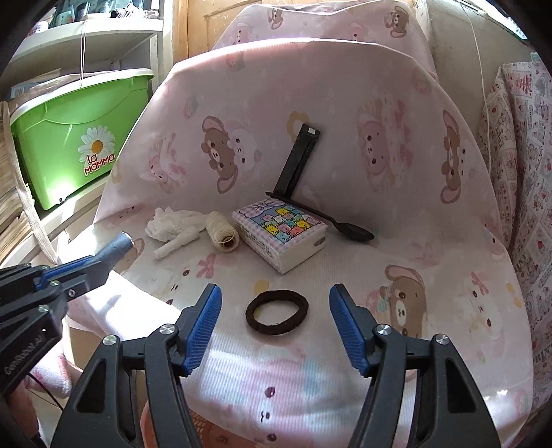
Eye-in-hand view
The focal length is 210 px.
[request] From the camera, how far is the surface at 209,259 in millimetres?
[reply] 185
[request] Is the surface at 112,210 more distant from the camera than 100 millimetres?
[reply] yes
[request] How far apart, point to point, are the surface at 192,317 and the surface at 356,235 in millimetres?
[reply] 161
